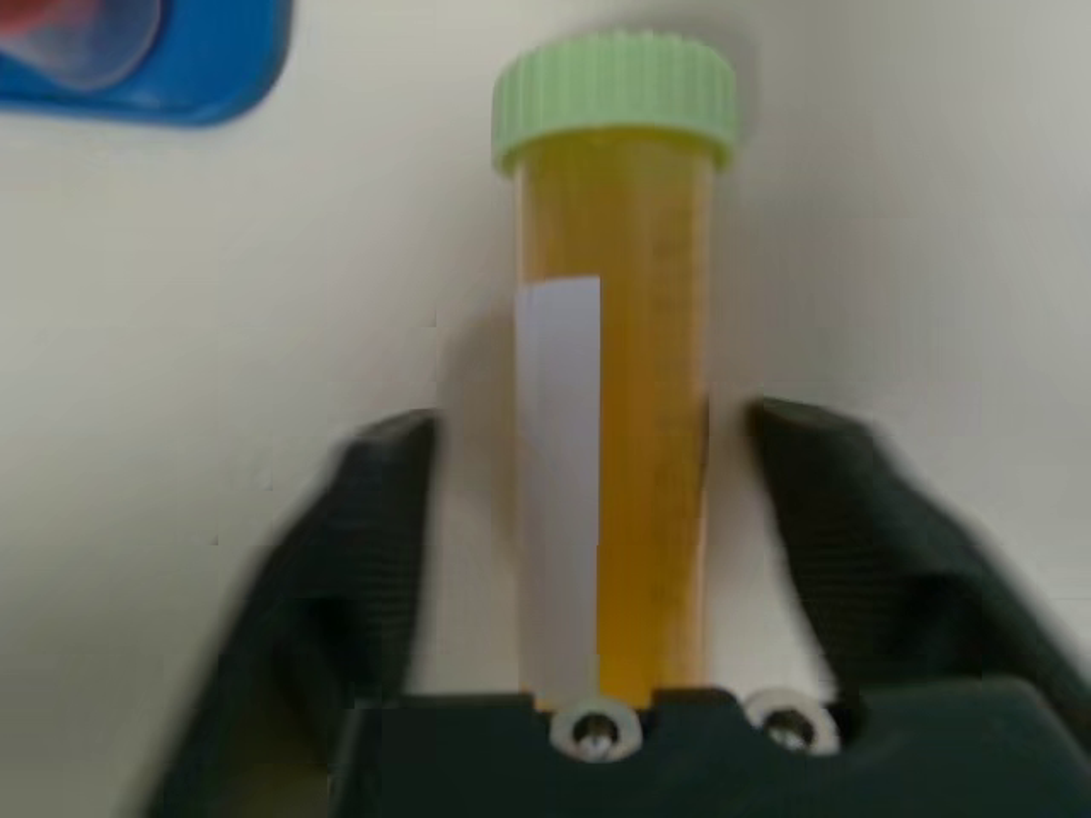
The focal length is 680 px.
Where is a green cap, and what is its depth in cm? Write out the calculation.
Location: (619, 77)
Edges: (493, 104), (735, 96)
Size in pixels = sqrt((735 - 493)^2 + (104 - 96)^2) = 242 px
Physical size ≈ 3.2 cm
Distance from the camera = focal length * physical size / size in pixels = 680 * 3.2 / 242 = 9.0 cm
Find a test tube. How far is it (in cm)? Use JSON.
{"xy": [611, 123], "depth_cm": 8.3}
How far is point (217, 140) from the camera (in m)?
0.12
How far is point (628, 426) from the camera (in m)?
0.09
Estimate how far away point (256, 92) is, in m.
0.11
